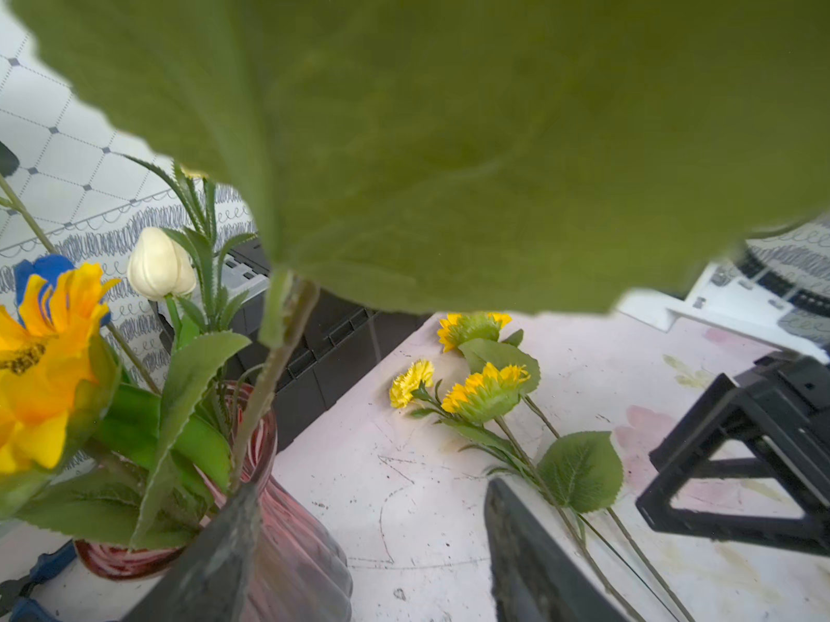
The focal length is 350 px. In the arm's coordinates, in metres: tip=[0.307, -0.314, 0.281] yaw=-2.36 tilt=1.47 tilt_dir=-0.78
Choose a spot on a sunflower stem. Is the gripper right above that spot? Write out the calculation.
Sunflower stem: pixel (268, 387)
Where the gripper would land: below the image
Offset right in the image ≈ -0.021 m
Offset up in the image ≈ 0.011 m
Image right, in the arm's axes = (cos(yaw), sin(yaw)) = (cos(-2.36), sin(-2.36)) = (-0.710, -0.704)
Image up, in the arm's axes = (-sin(yaw), cos(yaw)) = (0.704, -0.710)
Move = offset right × image right + offset up × image up = -0.021 × (-0.710, -0.704) + 0.011 × (0.704, -0.710) = (0.023, 0.007) m
New position = tip + move = (0.307, -0.314) + (0.023, 0.007) = (0.330, -0.307) m
Distance to move = √(0.023² + 0.007²) = 0.024 m
Lined up (within 0.02 m)? 0.024 ≥ 0.02, so no
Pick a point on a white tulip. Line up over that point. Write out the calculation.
White tulip: pixel (161, 263)
Where the gripper would land: below the image
Offset right in the image ≈ -0.124 m
Offset up in the image ≈ 0.135 m
Image right, in the arm's axes = (cos(yaw), sin(yaw)) = (cos(-2.36), sin(-2.36)) = (-0.710, -0.704)
Image up, in the arm's axes = (-sin(yaw), cos(yaw)) = (0.704, -0.710)
Move = offset right × image right + offset up × image up = -0.124 × (-0.710, -0.704) + 0.135 × (0.704, -0.710) = (0.183, -0.009) m
New position = tip + move = (0.307, -0.314) + (0.183, -0.009) = (0.490, -0.323) m
Distance to move = √(0.183² + (-0.009)²) = 0.183 m
Lined up already (within 0.02 m)? 0.183 ≥ 0.02, so no
